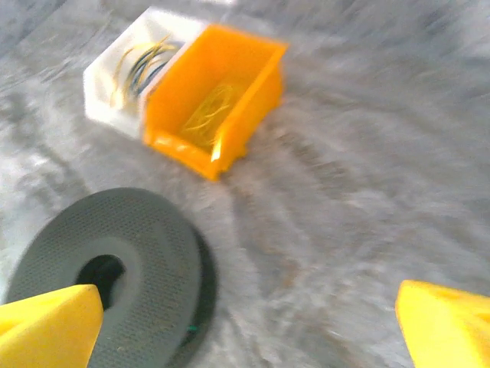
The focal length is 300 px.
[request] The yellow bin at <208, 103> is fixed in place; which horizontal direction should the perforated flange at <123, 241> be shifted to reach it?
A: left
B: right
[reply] B: right
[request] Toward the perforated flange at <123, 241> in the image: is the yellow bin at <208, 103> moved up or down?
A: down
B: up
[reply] A: down
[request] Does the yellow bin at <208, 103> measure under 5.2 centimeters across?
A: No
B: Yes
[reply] A: No
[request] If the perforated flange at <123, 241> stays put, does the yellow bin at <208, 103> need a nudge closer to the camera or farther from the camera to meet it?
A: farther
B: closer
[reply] B: closer
